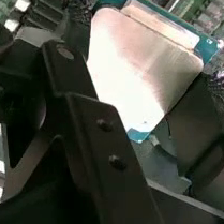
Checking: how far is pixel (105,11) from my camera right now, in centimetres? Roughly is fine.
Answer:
13 cm
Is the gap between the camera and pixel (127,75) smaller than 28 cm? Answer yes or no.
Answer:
yes
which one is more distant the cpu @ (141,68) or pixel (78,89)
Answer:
the cpu @ (141,68)
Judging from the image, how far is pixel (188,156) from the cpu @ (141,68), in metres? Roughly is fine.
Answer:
0.03 m
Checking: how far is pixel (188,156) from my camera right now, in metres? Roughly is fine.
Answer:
0.14 m
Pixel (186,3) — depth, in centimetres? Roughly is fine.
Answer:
33 cm
